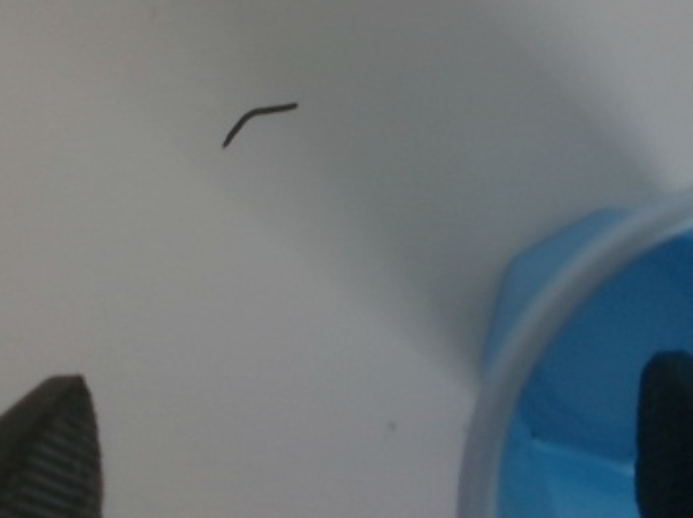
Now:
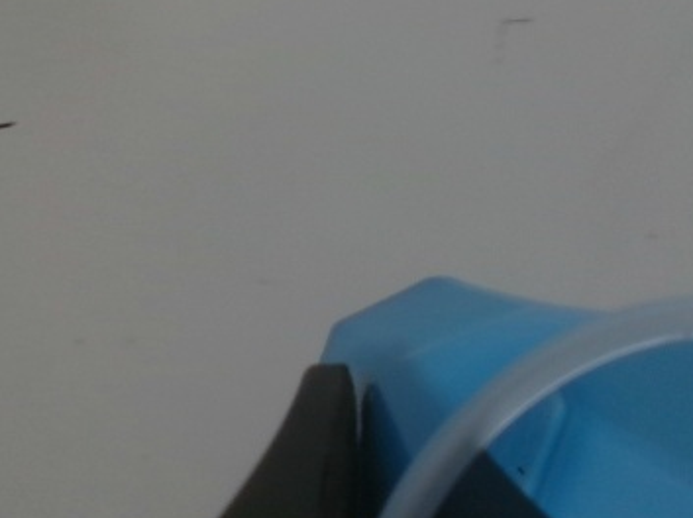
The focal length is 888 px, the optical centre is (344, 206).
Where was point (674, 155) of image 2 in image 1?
out of view
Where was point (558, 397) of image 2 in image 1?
moved
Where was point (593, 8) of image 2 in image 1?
out of view
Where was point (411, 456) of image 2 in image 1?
on the gripper
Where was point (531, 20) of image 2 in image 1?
out of view
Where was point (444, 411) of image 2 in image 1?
on the gripper
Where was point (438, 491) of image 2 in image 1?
on the gripper
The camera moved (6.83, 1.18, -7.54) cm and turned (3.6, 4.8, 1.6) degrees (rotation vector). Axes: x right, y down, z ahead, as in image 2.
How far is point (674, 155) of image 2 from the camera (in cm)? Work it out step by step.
Match in image 1: out of view, so can't triangulate
Depth: about 25.2 cm
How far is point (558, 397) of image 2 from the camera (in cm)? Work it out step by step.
Match in image 1: it moved, so can't triangulate
Depth: about 18.1 cm
